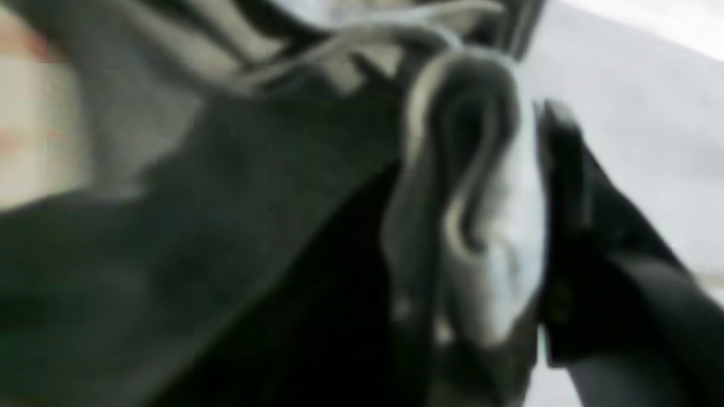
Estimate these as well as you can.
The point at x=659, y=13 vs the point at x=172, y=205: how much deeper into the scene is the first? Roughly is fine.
About 6 centimeters further away.
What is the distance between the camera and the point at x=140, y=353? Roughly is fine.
The point at x=140, y=353 sits about 14 centimeters away.
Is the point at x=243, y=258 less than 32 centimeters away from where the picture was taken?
yes
